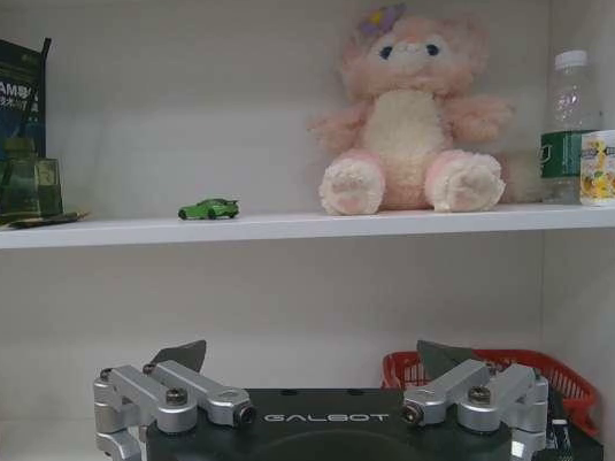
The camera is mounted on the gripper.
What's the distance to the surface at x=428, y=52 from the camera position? Close to 22.3 in.
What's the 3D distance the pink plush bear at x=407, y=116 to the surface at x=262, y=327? approx 15.2 in
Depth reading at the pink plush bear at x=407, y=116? Maybe 22.1 in.
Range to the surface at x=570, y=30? Close to 24.1 in.
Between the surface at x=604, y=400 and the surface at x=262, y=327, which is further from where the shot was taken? The surface at x=262, y=327 lies farther out.
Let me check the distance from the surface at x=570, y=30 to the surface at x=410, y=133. The distance is about 10.7 in.
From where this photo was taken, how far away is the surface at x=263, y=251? Close to 27.8 in.
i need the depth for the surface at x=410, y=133 21.7 in.
